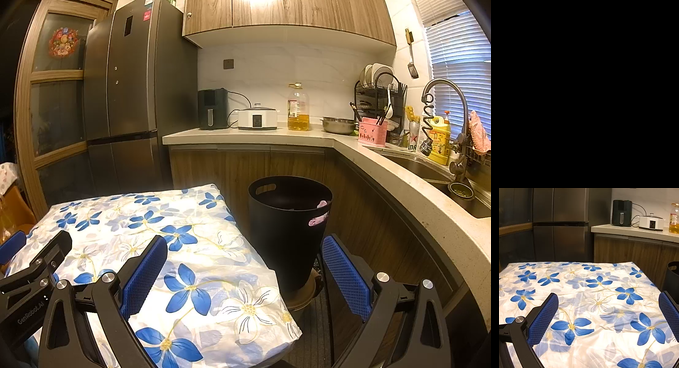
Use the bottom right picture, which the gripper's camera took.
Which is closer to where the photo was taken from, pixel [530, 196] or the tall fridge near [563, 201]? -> the tall fridge near [563, 201]
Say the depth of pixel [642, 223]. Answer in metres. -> 1.074 metres
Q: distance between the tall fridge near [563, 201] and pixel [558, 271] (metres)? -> 0.744 metres
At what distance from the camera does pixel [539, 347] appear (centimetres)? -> 23.4 centimetres
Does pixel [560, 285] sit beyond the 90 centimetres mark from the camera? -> no
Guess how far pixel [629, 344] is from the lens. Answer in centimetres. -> 25.5 centimetres
